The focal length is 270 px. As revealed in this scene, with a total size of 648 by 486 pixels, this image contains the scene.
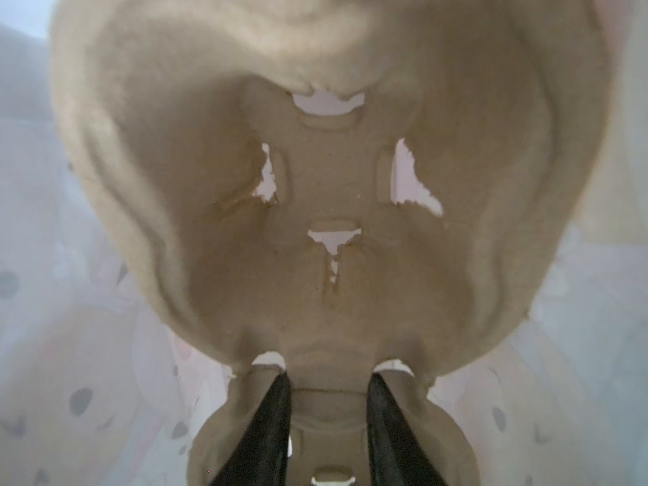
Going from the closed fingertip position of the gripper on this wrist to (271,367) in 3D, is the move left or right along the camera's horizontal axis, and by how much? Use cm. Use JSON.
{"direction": "left", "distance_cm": 1.9}

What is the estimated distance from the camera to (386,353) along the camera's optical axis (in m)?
0.088

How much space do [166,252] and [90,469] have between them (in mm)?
238

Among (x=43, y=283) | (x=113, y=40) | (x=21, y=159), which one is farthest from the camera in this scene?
(x=43, y=283)

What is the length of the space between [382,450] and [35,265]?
0.205 metres

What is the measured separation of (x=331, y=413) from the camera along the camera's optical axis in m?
0.092

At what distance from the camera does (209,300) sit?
91 mm

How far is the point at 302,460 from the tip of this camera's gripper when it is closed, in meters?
0.024

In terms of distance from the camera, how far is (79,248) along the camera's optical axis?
0.157 metres

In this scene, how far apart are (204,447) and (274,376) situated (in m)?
0.027

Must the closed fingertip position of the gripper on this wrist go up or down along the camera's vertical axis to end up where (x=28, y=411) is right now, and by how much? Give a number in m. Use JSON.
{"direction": "down", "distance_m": 0.058}

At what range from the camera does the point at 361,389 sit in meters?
0.091

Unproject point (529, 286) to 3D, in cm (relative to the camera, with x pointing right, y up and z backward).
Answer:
(5.6, -1.1, -7.4)

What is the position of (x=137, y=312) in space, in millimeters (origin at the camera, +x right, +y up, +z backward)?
(-116, -40, -171)

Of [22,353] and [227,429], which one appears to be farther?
[22,353]

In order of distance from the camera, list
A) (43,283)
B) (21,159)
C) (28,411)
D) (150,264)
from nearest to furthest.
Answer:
1. (150,264)
2. (21,159)
3. (43,283)
4. (28,411)

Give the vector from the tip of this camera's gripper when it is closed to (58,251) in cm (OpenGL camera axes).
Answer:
(-15.3, 4.4, -6.1)

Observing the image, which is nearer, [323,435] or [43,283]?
[323,435]

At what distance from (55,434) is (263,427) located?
22.6 centimetres

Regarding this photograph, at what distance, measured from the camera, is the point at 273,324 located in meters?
0.095

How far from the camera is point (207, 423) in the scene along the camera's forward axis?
0.290 ft

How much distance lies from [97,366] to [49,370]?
0.030 metres

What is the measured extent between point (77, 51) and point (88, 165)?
0.064 ft

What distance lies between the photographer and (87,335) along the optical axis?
0.570ft

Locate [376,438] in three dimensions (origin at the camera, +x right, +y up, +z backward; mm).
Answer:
(15, -52, -79)

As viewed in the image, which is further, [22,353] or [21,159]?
[22,353]

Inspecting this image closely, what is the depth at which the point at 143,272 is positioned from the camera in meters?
0.078
